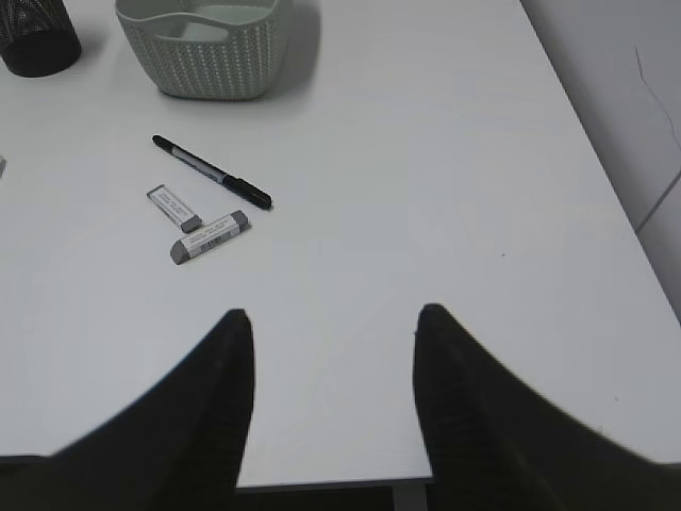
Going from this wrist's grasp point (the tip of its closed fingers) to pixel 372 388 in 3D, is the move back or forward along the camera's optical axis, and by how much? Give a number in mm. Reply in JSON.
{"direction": "forward", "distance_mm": 226}

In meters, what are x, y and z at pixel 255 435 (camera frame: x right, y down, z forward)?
(-0.054, 0.125, 0.329)

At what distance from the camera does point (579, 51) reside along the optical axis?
0.55 metres

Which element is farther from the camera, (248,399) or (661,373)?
(661,373)

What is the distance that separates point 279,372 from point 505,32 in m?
0.47

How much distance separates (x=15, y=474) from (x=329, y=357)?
20.4cm

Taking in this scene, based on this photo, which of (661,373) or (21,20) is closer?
(661,373)

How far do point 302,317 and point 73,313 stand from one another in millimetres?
165

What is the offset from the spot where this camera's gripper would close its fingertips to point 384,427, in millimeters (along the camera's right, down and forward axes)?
(28, 96, 211)

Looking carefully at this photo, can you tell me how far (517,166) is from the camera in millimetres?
474

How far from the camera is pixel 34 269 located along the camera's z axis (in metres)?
0.40

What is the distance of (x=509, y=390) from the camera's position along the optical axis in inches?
3.27

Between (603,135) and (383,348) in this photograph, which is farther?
(603,135)

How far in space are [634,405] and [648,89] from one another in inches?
10.21

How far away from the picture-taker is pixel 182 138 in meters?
0.49

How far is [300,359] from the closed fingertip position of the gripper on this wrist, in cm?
24.7

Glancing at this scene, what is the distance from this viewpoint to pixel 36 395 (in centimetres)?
34.3

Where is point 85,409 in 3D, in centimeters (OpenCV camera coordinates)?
(-16.5, 11.1, 33.8)

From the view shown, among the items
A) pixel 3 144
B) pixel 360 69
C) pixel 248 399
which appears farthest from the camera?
pixel 360 69

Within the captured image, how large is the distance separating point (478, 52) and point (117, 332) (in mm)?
459

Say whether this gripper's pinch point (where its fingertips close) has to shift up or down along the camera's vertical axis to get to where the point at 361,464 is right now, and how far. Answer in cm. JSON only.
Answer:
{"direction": "down", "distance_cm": 11.3}

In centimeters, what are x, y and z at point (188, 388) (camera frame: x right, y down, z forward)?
(-2.5, 2.5, 8.5)

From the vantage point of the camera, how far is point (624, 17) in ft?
1.54

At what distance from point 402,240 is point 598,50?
286 mm

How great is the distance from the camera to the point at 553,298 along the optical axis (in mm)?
390

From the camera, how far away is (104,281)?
0.40 metres

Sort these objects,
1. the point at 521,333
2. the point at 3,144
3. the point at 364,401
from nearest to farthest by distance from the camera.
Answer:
1. the point at 364,401
2. the point at 521,333
3. the point at 3,144
